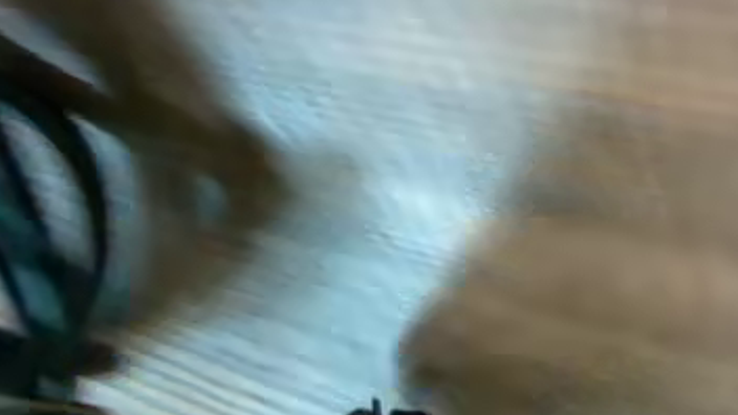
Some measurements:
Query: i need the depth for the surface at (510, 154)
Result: Roughly 6.9 centimetres from the viewpoint.
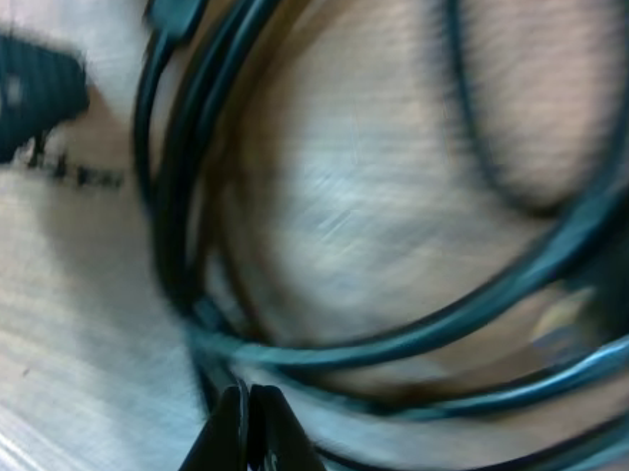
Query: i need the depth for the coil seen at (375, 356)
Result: Roughly 11.4 centimetres from the viewpoint.
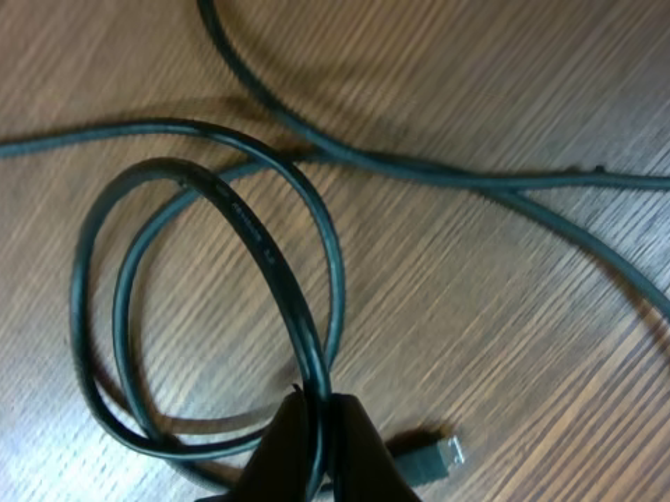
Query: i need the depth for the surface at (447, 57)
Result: Roughly 16.2 centimetres from the viewpoint.
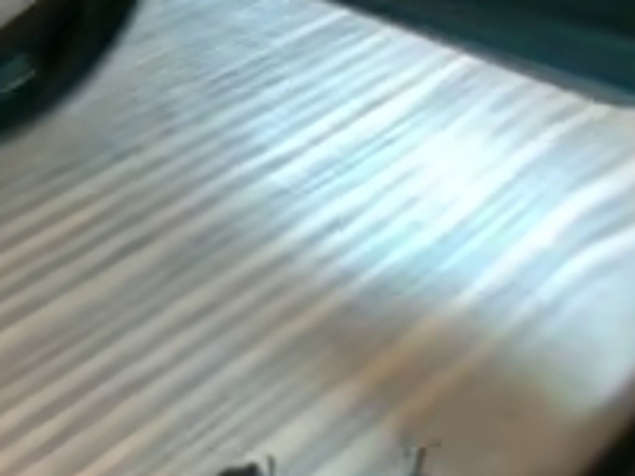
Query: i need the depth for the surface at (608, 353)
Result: Roughly 39.9 centimetres from the viewpoint.
